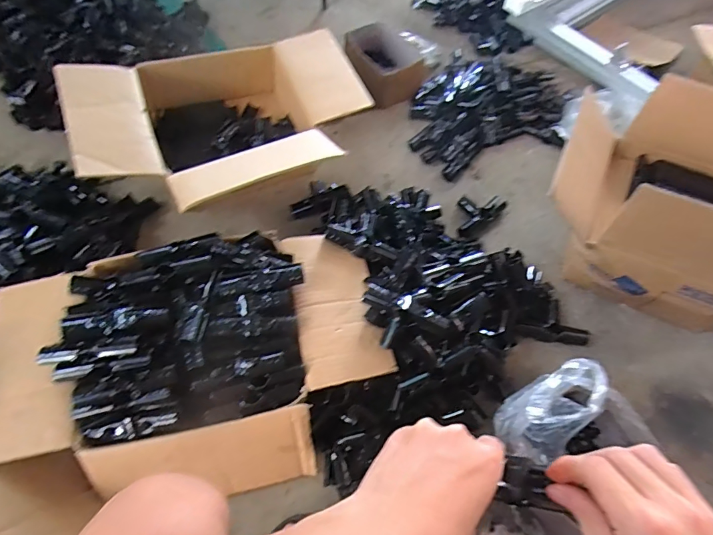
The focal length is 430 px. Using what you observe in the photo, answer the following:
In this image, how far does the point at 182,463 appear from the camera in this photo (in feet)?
1.893

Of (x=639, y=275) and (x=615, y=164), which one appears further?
(x=615, y=164)

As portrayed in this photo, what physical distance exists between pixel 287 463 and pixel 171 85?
79.6 centimetres

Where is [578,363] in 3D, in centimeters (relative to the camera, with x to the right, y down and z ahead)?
(35.7, 15.4, 68.2)

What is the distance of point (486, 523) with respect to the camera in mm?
649

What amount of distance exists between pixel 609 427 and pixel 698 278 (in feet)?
1.078

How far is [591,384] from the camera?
0.653 m

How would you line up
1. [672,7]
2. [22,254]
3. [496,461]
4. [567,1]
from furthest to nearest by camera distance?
[672,7]
[567,1]
[22,254]
[496,461]

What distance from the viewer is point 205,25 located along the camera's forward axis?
1.244 m

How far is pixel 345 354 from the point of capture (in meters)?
0.639

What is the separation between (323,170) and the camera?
100.2 centimetres

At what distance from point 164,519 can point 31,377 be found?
424 millimetres

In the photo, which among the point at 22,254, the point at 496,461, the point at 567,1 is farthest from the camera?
the point at 567,1

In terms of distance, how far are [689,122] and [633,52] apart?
0.535 m

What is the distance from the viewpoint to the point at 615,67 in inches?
40.41

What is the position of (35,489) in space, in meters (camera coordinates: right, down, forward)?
(-0.424, 0.293, 0.562)

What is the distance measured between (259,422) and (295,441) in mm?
66

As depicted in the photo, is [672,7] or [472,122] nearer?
[472,122]

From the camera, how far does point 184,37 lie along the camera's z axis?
1183 mm

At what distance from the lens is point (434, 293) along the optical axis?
0.672 metres

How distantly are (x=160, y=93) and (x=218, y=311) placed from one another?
55.6 centimetres

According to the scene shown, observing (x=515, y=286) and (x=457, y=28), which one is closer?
(x=515, y=286)

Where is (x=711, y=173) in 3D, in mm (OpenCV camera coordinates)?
(749, -198, 897)
